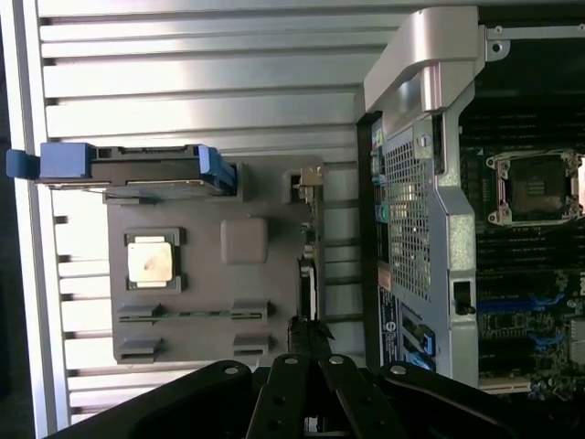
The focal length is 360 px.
**Question:** Compared to 34 millimeters, is the CPU socket located at x=537, y=182 wider?
**Answer:** yes

**Question:** What's the camera depth reading for the CPU socket located at x=537, y=182?
**Answer:** around 359 millimeters

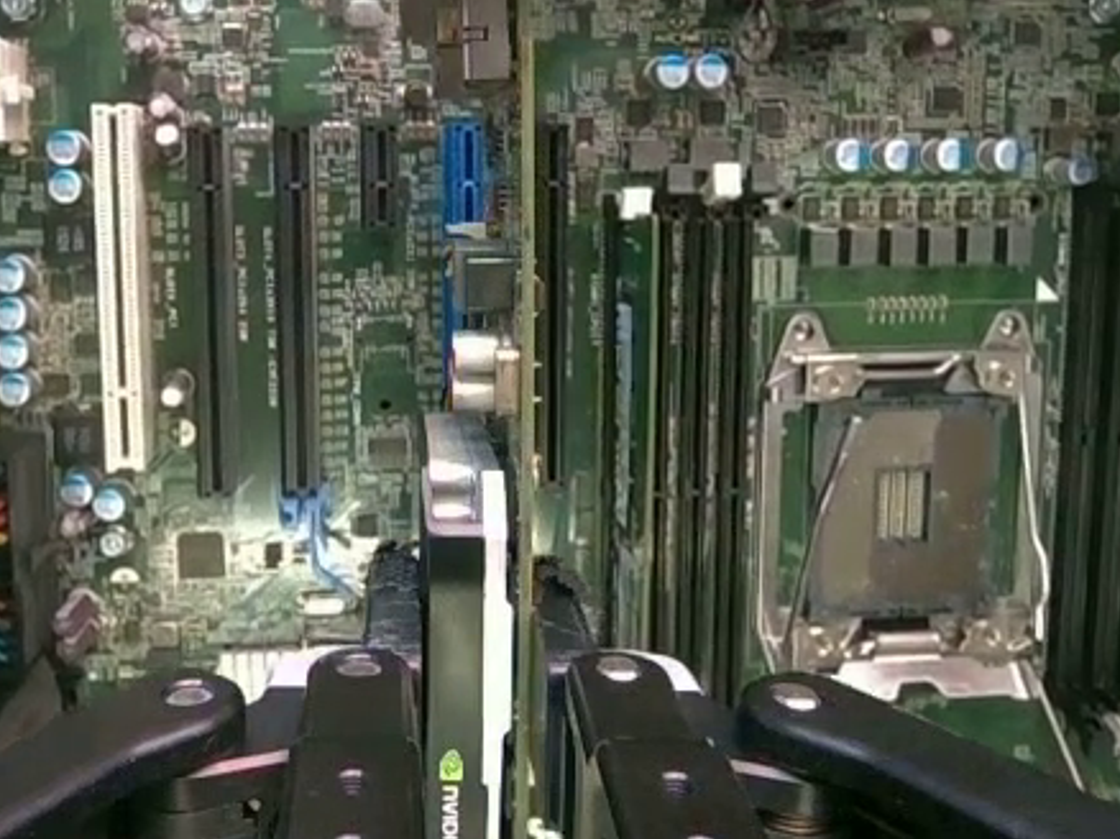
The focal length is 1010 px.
**Question:** What's the camera depth reading for the CPU socket?
**Answer:** around 264 millimeters

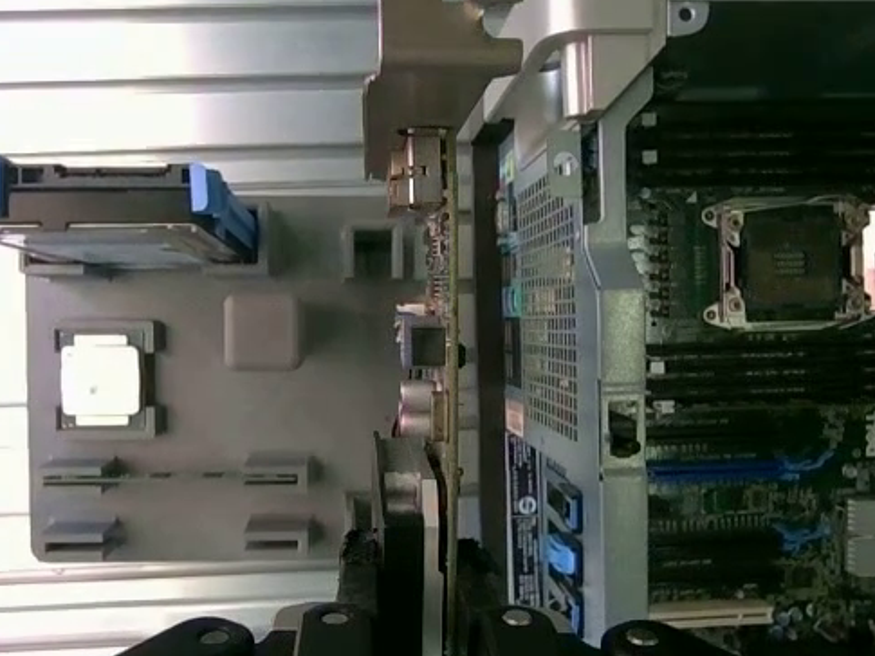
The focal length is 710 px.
**Question:** What's the camera depth reading for the CPU socket located at x=791, y=258?
**Answer:** around 400 millimeters

